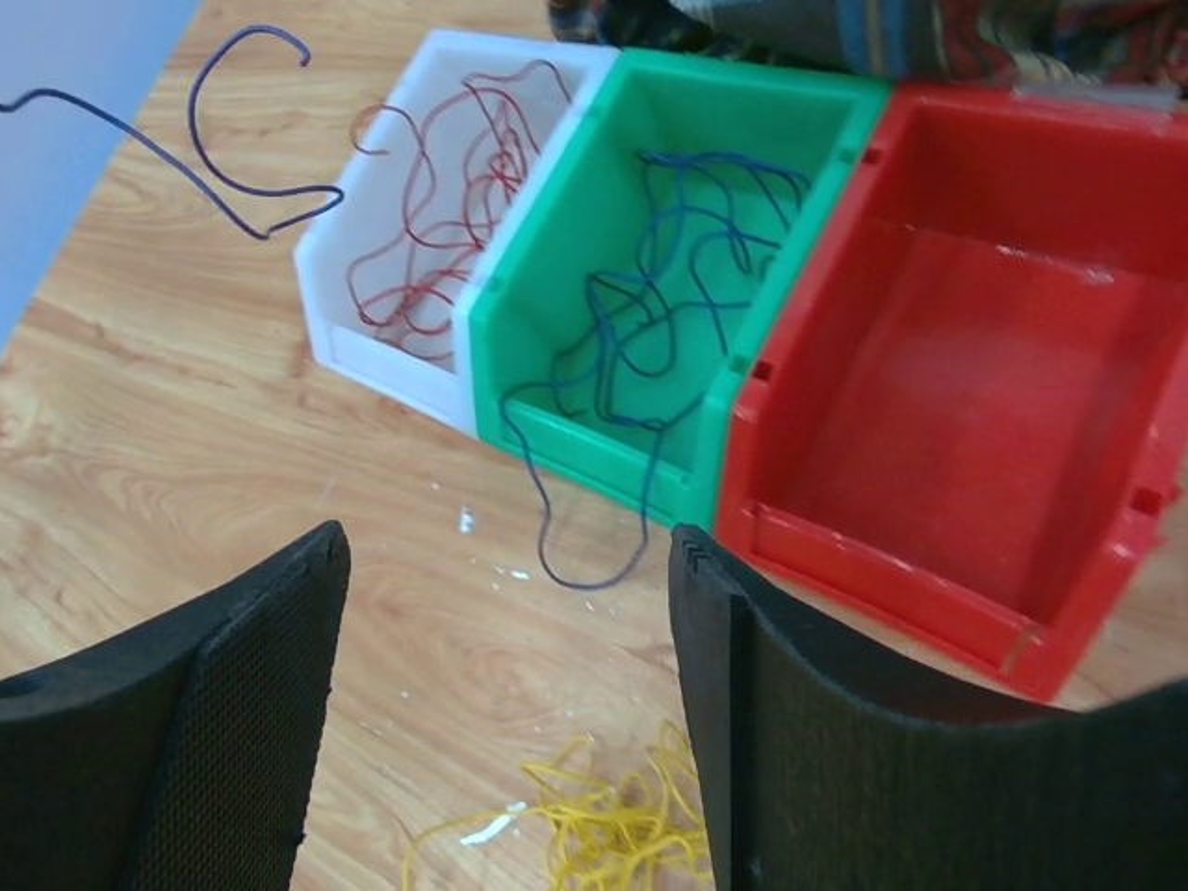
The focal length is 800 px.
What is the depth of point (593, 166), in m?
0.35
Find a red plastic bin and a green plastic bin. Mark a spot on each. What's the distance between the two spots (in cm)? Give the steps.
Red plastic bin: at (973, 394), depth ≈ 31.4 cm
Green plastic bin: at (684, 103), depth ≈ 34.8 cm
Offset across the image ≈ 16.9 cm
Depth offset = 34.8 - 31.4 = 3.4 cm
Distance = √(offset across the image² + depth offset²) = √(16.9² + 3.4²) = 17.2 cm
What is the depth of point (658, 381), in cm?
37.2
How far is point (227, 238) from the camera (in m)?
0.56
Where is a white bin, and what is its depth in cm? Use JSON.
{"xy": [420, 375], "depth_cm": 38.4}
